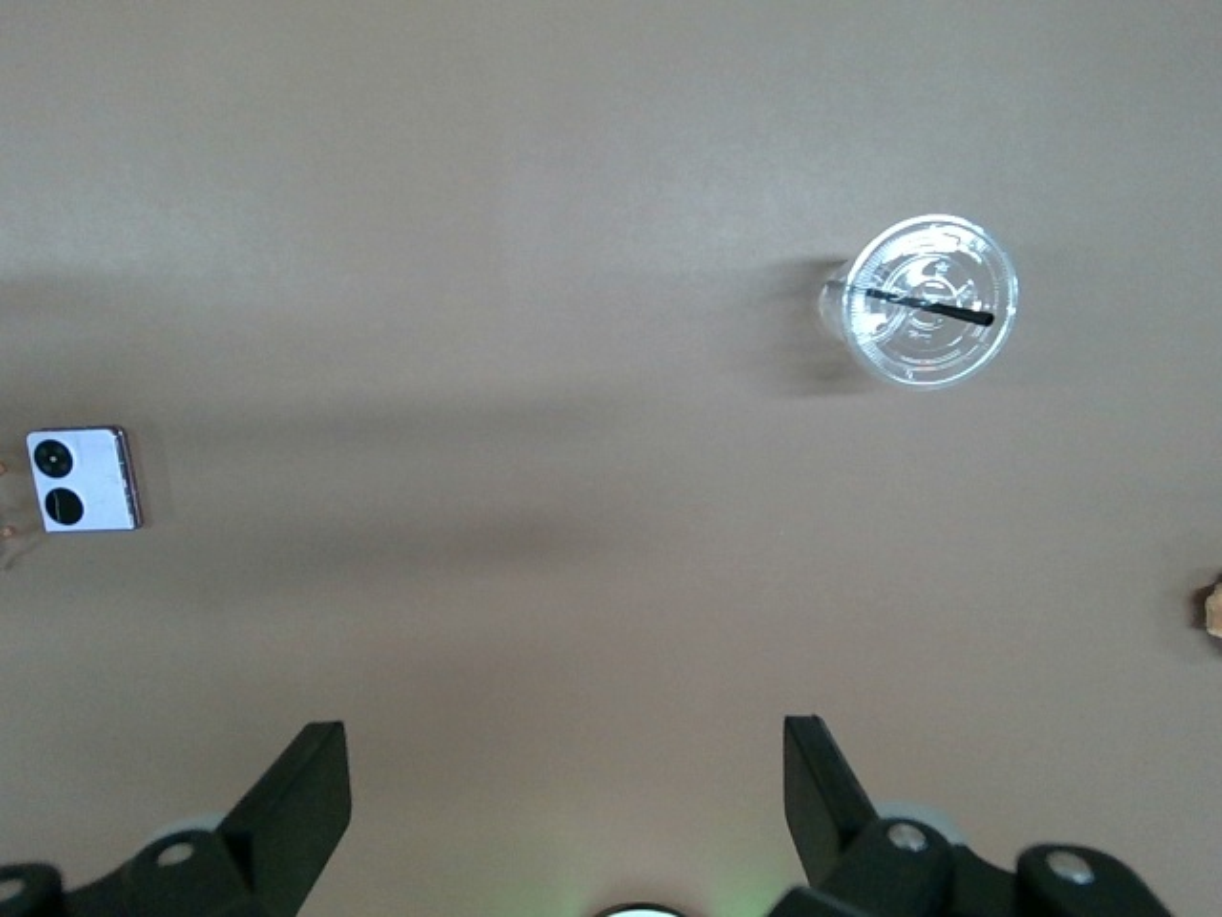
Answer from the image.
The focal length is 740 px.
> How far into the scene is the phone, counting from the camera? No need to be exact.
~59 cm
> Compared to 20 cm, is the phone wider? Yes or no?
no
